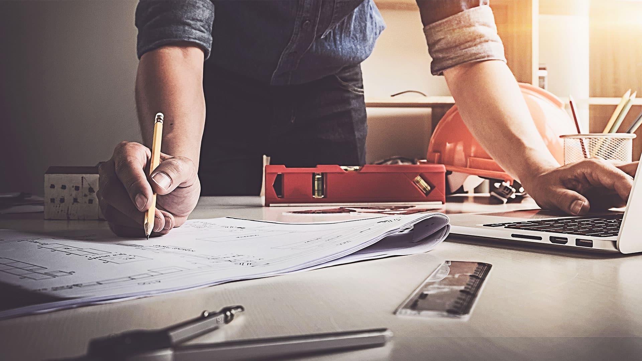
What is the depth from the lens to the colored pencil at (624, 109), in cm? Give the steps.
Edges: (636, 91), (611, 133)
Physical span across the line of sight ≈ 12.0 cm
Span in the image = √((636 − 611)² + (133 − 91)²) = 49 px
Focal length ≈ 480 px
Distance = focal length × physical span / span in the image = 480 × 12.0 / 49 = 117.6 cm
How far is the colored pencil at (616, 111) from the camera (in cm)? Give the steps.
Edges: (630, 88), (603, 133)
Physical span across the line of sight ≈ 14.1 cm
Span in the image = √((630 − 603)² + (133 − 88)²) = 52 px
Distance = focal length × physical span / span in the image = 480 × 14.1 / 52 = 130.2 cm
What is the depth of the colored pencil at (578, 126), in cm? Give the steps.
Edges: (570, 95), (587, 158)
Physical span across the line of sight ≈ 15.4 cm
Span in the image = √((587 − 570)² + (158 − 95)²) = 65 px
Distance = focal length × physical span / span in the image = 480 × 15.4 / 65 = 113.7 cm
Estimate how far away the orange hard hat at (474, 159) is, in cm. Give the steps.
Edges: (427, 161), (569, 115)
Physical span across the line of sight ≈ 34.4 cm
Span in the image = √((569 − 427)² + (161 − 115)²) = 149 px
Distance = focal length × physical span / span in the image = 480 × 34.4 / 149 = 110.8 cm
